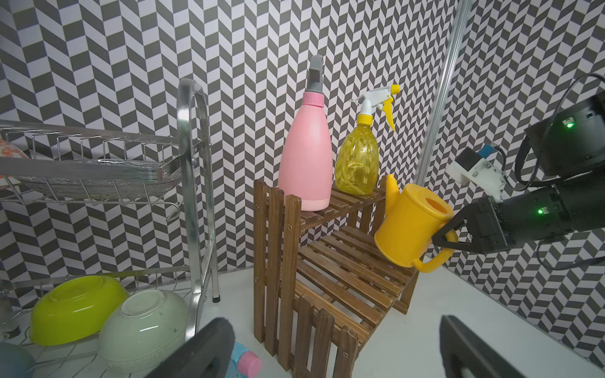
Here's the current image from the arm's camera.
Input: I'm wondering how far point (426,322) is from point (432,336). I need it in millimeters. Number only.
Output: 37
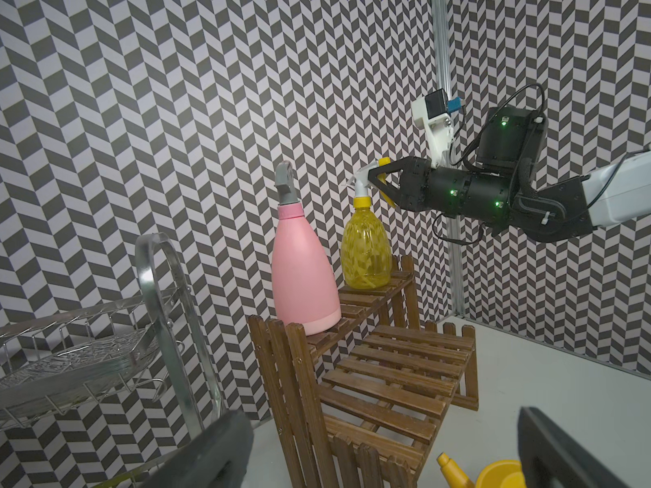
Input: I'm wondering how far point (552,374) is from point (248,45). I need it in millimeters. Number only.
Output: 895
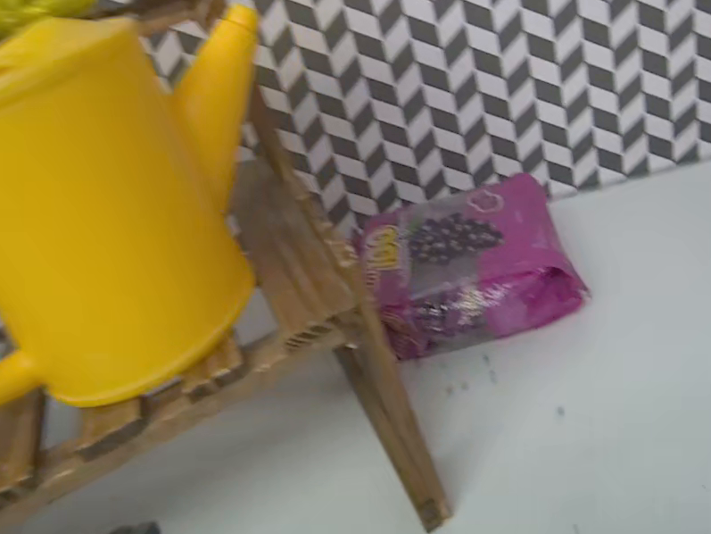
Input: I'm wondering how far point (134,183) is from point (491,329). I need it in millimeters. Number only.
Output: 280
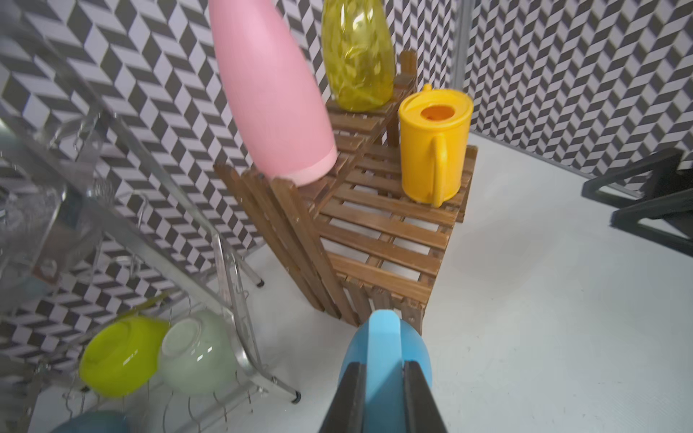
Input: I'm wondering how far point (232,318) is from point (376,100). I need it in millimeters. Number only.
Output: 298
